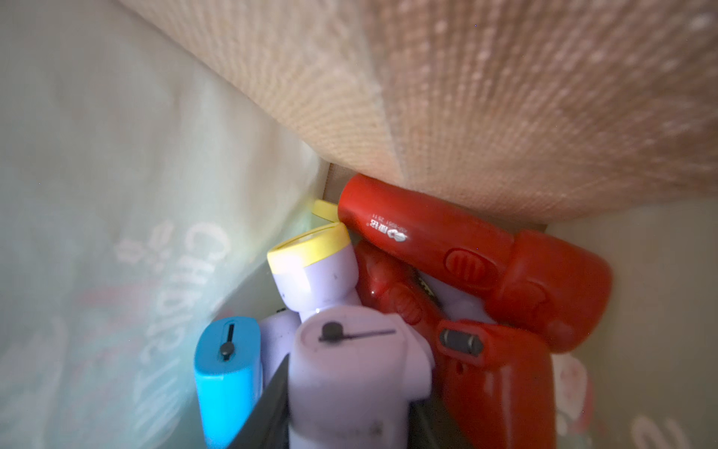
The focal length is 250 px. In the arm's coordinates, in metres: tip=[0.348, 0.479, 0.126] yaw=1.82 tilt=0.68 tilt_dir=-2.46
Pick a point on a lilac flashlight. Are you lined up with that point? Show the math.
Lilac flashlight: at (350, 361)
Going straight down, the gripper lands at: (350, 367)
Gap right in the picture ≈ 0.009 m
Gap up in the picture ≈ 0.012 m
Picture right, in the arm's axes = (cos(yaw), sin(yaw)) = (cos(1.82), sin(1.82)) = (-0.247, 0.969)
Picture up, in the arm's axes = (-sin(yaw), cos(yaw)) = (-0.969, -0.247)
Move = gap right × picture right + gap up × picture up = 0.009 × (-0.247, 0.969) + 0.012 × (-0.969, -0.247) = (-0.014, 0.006) m
New position = tip + move = (0.348, 0.479) + (-0.014, 0.006) = (0.334, 0.485) m
Distance to move = √((-0.014)² + 0.006²) = 0.015 m
Lined up (within 0.02 m)? 0.015 < 0.02, so yes
